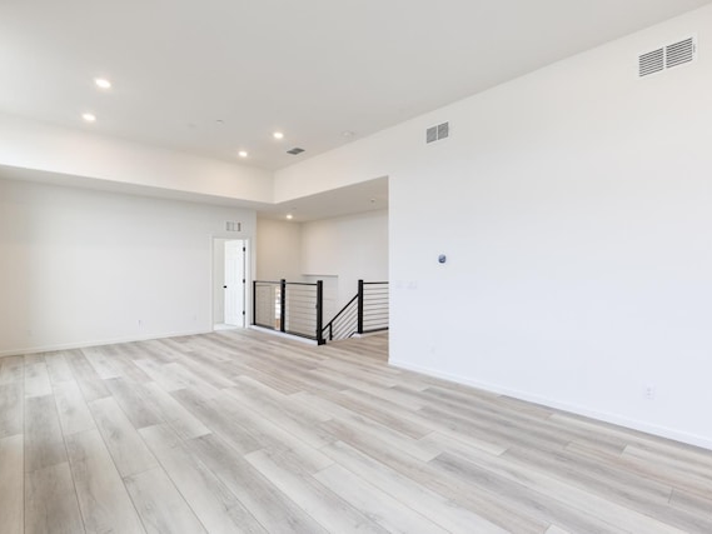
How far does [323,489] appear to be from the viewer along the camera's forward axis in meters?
2.18

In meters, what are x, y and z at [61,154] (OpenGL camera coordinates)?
(-4.12, 1.58, -5.02)

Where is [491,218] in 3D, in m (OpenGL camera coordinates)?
(1.50, 0.54, -3.98)

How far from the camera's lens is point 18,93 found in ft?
13.3

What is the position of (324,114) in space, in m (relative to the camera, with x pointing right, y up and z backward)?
(-0.41, 1.99, -4.67)

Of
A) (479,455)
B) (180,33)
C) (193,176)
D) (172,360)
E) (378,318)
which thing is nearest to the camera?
(479,455)

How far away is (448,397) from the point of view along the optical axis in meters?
3.79

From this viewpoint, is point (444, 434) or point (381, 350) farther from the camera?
point (381, 350)

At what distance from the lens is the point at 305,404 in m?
3.53

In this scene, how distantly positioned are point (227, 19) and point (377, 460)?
3.59 metres

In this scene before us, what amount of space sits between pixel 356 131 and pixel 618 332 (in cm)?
402

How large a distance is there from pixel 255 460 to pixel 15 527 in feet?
4.08

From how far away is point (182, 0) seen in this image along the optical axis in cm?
268

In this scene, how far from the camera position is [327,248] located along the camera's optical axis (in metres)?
9.46

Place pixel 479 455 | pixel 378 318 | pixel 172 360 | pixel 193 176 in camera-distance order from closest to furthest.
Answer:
1. pixel 479 455
2. pixel 172 360
3. pixel 193 176
4. pixel 378 318

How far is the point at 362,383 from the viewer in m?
4.22

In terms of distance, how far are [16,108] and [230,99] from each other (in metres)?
2.73

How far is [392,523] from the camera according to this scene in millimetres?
1891

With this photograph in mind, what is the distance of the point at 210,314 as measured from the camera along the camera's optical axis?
24.6ft

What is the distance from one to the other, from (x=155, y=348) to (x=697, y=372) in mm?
6806

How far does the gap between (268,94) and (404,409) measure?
3.74 m

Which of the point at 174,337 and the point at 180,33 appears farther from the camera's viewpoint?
the point at 174,337
